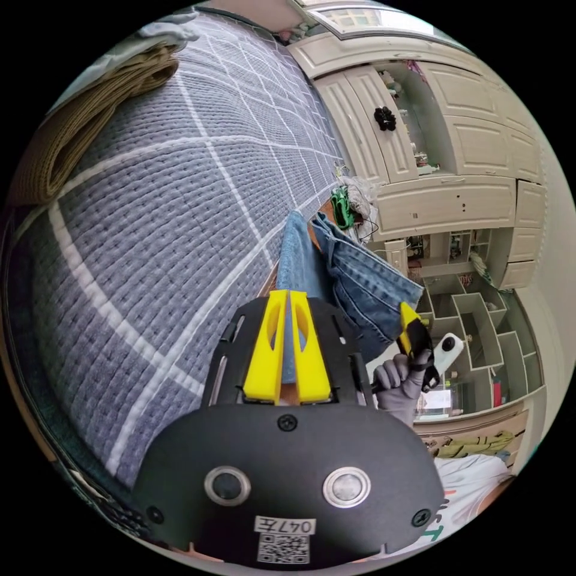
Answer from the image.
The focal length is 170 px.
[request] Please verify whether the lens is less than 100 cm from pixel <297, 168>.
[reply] yep
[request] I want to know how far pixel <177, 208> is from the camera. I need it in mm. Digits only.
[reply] 243
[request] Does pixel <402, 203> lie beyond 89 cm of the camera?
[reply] yep
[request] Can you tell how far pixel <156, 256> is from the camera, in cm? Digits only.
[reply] 21.2
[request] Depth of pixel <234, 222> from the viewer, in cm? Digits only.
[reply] 35.6
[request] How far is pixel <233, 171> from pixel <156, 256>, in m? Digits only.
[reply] 0.309
